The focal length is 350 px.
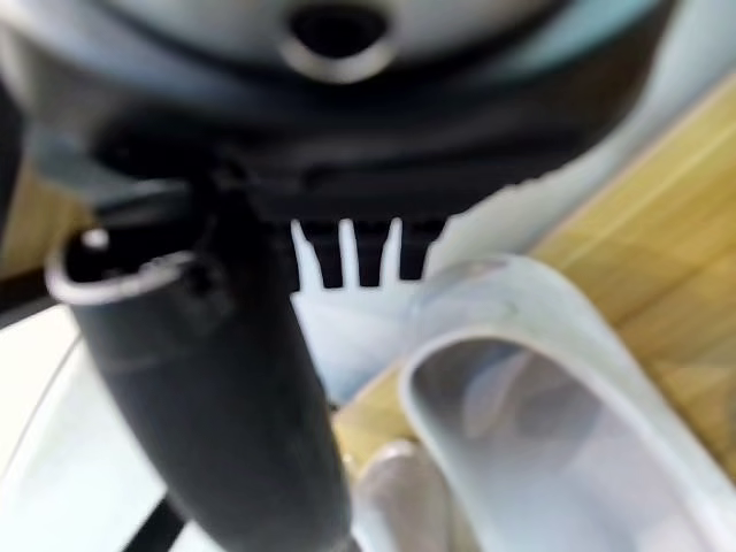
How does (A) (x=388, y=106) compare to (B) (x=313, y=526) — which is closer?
(A) (x=388, y=106)

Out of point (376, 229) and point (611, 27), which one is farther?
point (376, 229)

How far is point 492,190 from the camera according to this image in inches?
2.44

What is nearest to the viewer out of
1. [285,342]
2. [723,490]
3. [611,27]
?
[611,27]

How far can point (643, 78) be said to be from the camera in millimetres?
64

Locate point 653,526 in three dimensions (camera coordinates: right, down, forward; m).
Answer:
(0.111, 0.092, 0.131)

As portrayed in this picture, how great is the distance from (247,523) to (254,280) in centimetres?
5.0

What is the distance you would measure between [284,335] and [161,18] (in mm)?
47

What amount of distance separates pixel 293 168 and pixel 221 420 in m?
0.04

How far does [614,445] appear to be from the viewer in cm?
14.8

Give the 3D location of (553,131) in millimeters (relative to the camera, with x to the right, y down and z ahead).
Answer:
(27, -23, 50)

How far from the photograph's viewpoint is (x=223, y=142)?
0.05 metres

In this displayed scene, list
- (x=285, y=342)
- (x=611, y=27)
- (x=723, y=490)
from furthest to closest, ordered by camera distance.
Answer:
(x=723, y=490) → (x=285, y=342) → (x=611, y=27)

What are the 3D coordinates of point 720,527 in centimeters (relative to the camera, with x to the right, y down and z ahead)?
(12.6, 8.5, 11.8)

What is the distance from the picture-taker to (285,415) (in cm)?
6.5

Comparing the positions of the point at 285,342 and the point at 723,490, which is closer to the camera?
the point at 285,342

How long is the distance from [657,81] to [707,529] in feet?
0.61

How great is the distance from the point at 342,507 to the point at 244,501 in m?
0.03

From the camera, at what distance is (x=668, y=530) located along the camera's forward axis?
0.13 meters

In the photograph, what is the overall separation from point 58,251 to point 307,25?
5.0cm

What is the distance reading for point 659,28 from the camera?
0.252ft

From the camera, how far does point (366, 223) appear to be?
0.14 m

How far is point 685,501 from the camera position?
0.13 meters
